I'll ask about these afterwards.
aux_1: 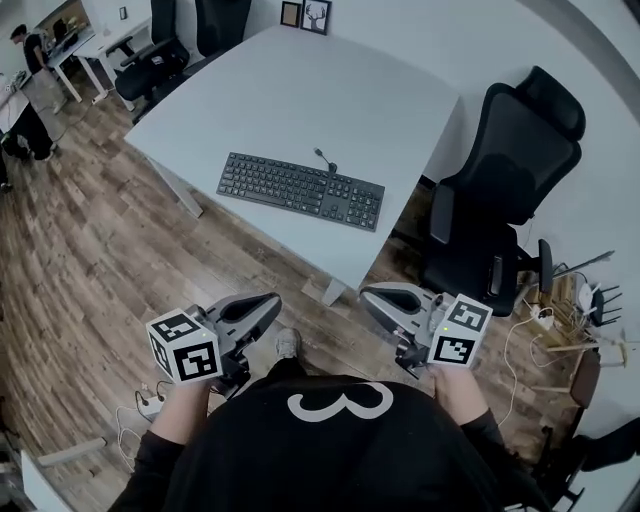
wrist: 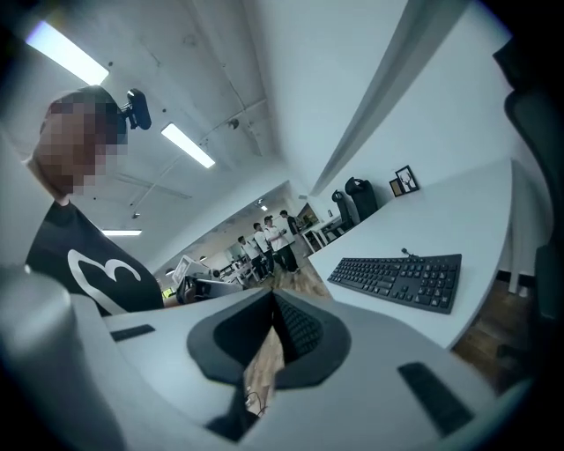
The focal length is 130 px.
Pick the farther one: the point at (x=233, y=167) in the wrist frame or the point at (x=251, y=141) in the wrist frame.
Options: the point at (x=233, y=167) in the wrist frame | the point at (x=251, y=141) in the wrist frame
the point at (x=233, y=167) in the wrist frame
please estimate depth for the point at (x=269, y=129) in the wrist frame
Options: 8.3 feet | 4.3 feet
8.3 feet
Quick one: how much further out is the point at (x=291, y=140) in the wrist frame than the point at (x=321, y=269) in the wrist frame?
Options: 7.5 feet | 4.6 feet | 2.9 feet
4.6 feet
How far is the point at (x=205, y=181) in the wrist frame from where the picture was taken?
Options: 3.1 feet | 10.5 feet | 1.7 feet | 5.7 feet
10.5 feet
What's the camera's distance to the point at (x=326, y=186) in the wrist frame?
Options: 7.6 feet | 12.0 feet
7.6 feet
